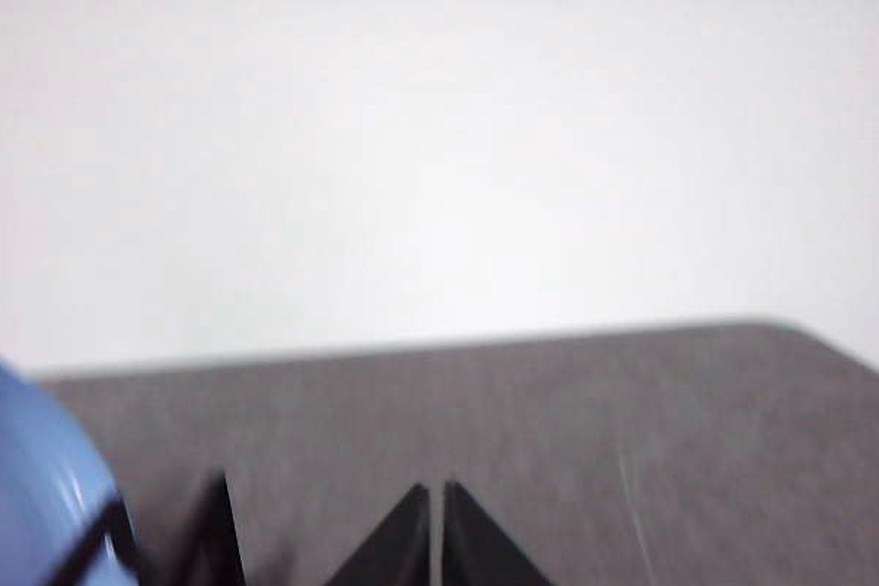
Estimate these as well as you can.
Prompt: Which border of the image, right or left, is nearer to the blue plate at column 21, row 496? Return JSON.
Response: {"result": "left"}

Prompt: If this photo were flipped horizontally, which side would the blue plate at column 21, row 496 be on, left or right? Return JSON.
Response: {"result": "right"}

